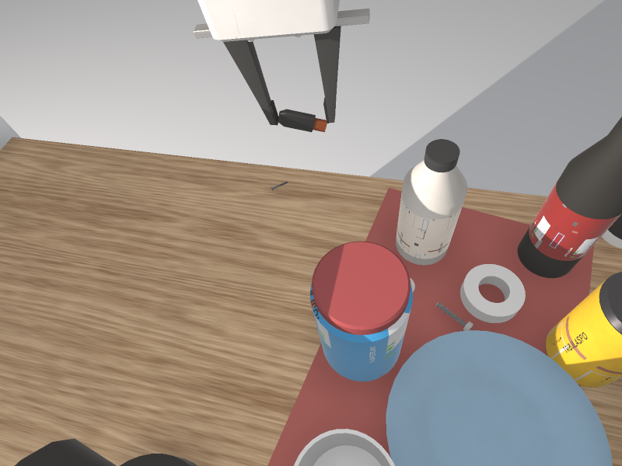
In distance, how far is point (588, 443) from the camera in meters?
0.353

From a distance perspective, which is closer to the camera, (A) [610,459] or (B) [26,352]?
(A) [610,459]

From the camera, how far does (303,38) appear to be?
7.607 ft

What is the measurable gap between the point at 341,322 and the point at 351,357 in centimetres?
6.4

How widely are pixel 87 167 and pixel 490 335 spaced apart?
2.045 feet

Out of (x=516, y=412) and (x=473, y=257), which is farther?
(x=473, y=257)

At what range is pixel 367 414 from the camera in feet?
1.302

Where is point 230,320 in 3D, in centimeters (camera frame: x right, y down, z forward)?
(-9.4, 10.2, 46.9)

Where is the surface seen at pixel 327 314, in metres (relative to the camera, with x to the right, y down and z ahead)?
(0.013, 0.062, 0.302)

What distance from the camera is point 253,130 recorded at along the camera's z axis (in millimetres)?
1929

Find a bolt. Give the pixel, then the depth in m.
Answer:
(452, 314), 0.436 m

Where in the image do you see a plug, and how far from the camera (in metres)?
(301,121), 0.369 metres

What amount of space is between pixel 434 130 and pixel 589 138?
62.8 cm

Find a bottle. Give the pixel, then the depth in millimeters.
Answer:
(431, 204), 388 millimeters

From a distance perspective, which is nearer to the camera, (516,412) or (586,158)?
(586,158)

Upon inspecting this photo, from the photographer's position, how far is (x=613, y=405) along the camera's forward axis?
380mm

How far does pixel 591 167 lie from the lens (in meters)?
0.338

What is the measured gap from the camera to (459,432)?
14.81 inches

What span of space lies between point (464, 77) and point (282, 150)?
979 mm

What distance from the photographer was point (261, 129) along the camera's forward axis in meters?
1.926
